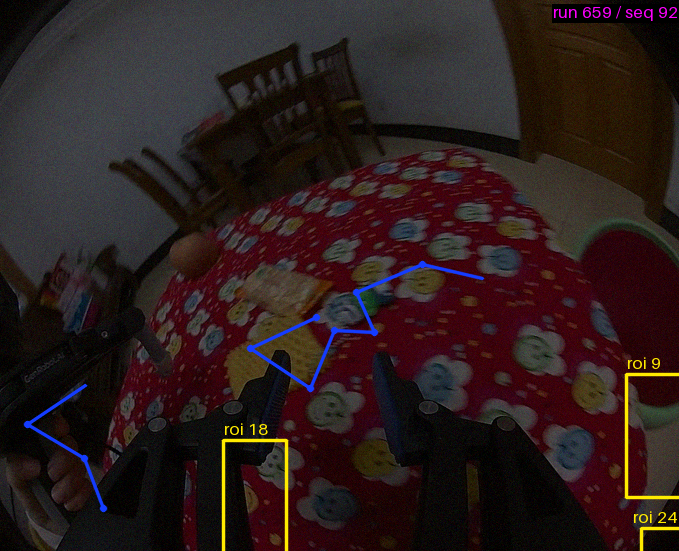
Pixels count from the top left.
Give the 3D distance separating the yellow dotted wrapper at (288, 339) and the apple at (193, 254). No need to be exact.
24 cm.

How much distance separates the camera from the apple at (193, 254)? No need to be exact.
35 cm.

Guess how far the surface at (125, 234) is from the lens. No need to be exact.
181 cm.

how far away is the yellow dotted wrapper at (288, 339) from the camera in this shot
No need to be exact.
20 cm.

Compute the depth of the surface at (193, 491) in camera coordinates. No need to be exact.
15 cm.

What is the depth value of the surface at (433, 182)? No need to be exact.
30 cm.

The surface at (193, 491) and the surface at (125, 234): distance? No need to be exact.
253 cm.

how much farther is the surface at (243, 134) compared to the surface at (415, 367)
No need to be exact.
82 cm.

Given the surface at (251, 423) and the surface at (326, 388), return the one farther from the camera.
The surface at (326, 388).

